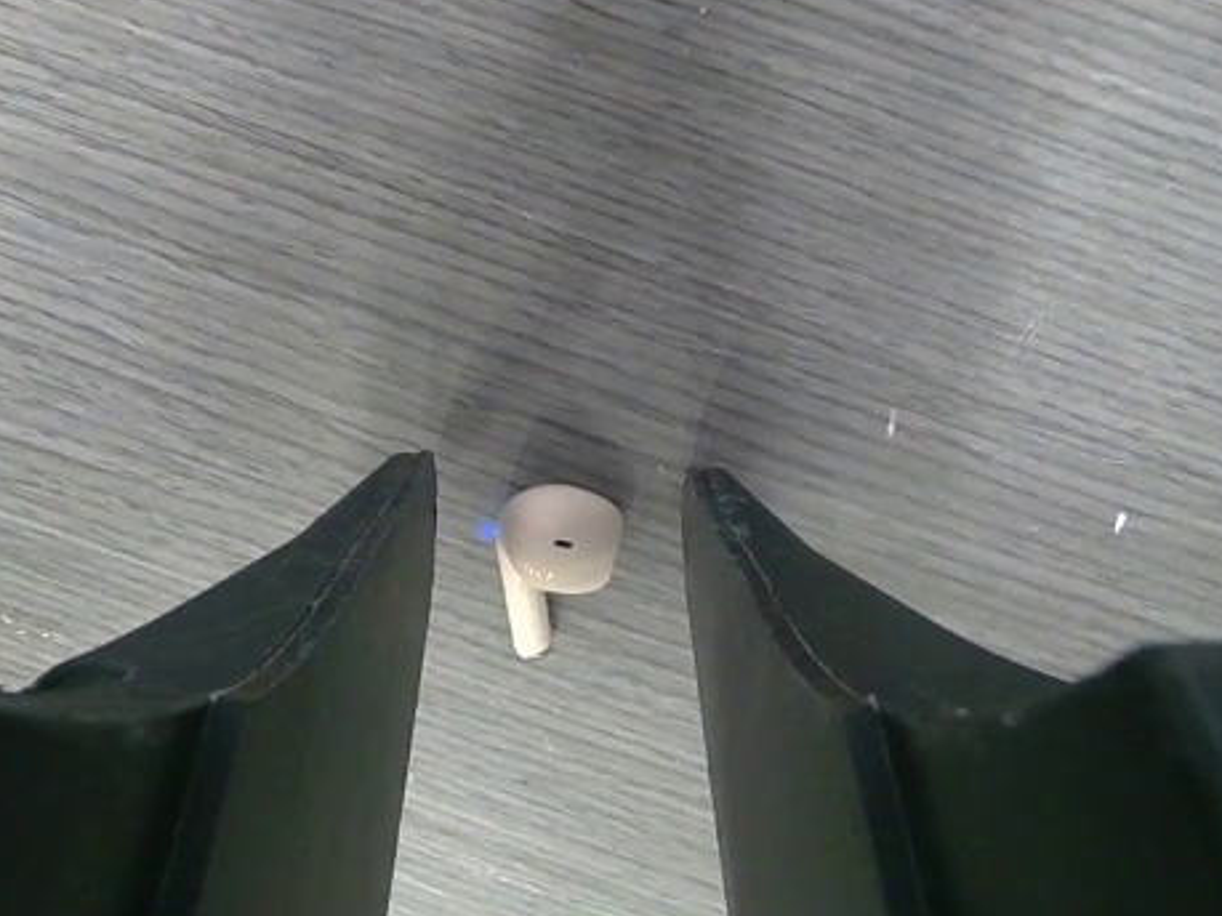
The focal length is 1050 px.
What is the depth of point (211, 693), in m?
0.068
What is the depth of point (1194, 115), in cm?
12.3
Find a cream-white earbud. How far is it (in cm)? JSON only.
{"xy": [560, 528], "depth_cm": 14.8}
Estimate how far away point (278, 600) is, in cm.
9.3
